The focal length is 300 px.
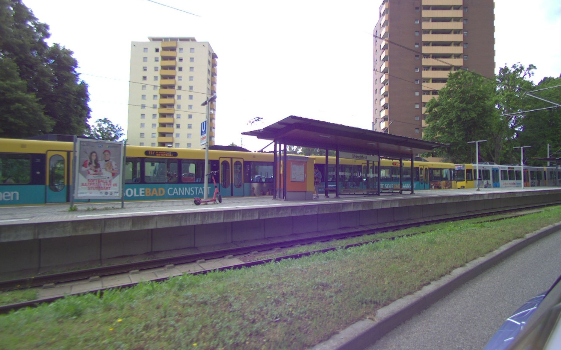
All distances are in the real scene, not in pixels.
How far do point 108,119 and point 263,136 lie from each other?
79.6 m

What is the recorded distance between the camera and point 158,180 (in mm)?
13878

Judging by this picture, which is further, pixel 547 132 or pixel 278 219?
pixel 547 132

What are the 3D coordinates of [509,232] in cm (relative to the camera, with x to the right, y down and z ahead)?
(513, 124, 671)

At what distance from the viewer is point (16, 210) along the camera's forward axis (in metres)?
9.33

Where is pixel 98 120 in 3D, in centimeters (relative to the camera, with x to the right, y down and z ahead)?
(-4742, -1380, 7714)

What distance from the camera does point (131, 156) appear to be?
524 inches

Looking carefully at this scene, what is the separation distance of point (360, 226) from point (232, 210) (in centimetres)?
605

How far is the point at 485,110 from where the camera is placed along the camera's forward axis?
40.4 meters

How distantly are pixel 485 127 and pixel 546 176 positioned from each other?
9.41 m

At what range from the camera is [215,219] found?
846 centimetres

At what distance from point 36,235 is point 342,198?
36.4 feet

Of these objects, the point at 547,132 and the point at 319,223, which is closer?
the point at 319,223

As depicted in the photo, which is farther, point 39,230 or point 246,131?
point 246,131

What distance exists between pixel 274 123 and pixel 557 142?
65.6 meters

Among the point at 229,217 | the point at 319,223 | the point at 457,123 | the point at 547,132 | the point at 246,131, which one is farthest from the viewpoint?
the point at 547,132

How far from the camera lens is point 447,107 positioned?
4175 centimetres

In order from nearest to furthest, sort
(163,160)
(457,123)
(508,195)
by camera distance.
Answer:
1. (163,160)
2. (508,195)
3. (457,123)

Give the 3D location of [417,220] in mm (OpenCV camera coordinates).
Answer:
(6493, 2053, 14206)

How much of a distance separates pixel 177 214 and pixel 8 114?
46.6 ft

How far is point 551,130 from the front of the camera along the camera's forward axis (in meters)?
54.8

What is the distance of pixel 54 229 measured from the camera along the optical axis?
21.1 feet

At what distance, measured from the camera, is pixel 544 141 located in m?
51.6
